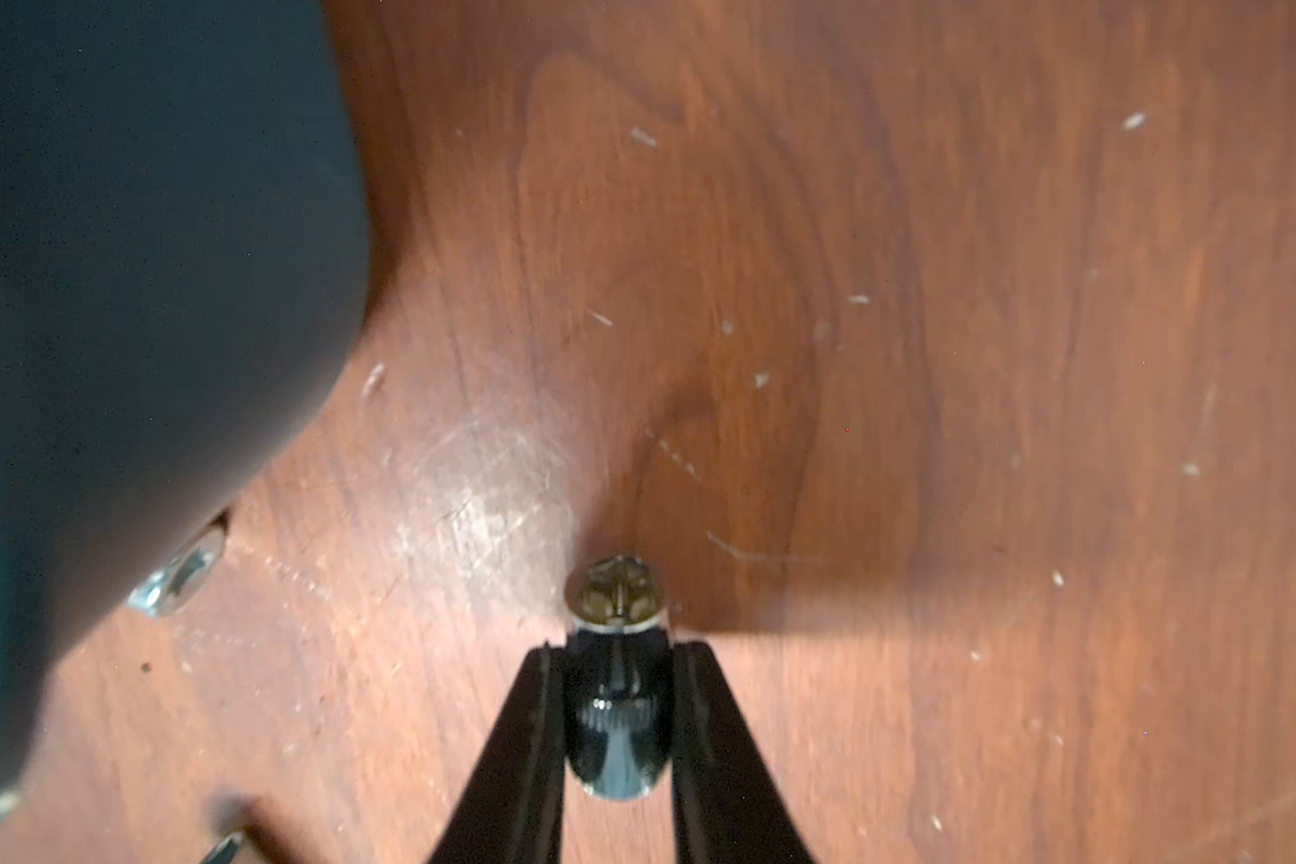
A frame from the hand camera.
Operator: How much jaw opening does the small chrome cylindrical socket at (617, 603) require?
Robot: Roughly 1.5cm.
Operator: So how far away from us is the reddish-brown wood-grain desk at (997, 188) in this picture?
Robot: Its depth is about 7.9cm.
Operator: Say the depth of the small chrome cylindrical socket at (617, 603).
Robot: Roughly 9.1cm from the viewpoint.
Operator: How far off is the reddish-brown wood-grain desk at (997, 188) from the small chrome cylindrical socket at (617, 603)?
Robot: Somewhere around 7.6cm.
